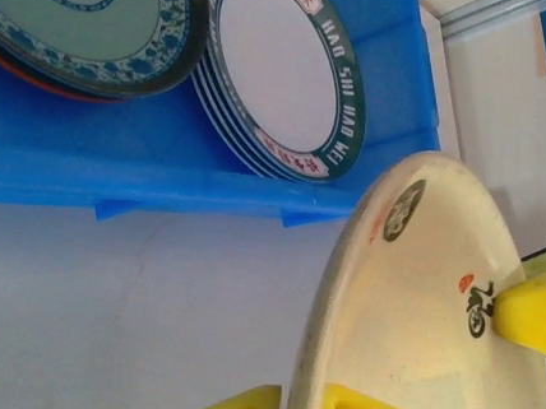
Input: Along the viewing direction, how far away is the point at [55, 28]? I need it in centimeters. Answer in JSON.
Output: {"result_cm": 23.7}
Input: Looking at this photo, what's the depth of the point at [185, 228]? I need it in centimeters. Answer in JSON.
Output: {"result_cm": 31.3}
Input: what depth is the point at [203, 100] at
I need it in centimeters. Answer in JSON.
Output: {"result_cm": 31.2}
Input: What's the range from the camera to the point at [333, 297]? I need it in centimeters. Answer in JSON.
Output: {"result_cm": 7.7}
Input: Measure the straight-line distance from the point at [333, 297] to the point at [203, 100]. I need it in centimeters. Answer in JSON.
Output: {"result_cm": 25.3}
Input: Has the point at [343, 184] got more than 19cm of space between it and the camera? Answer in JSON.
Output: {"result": true}
